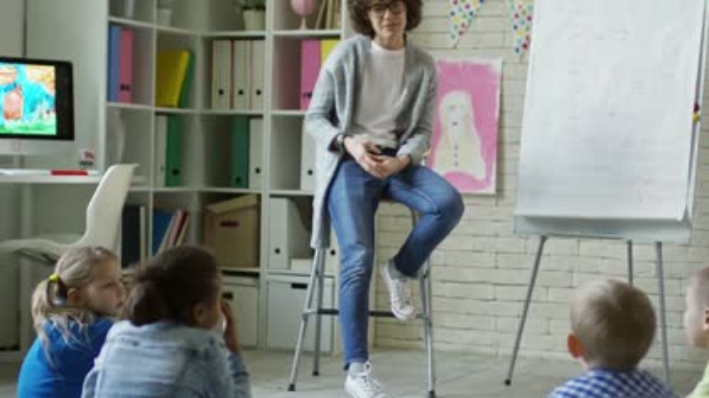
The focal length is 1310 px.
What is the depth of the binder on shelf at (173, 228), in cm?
546.1
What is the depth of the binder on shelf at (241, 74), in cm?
552.3
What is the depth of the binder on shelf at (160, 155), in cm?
538.7
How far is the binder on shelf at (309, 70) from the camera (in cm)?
535.5
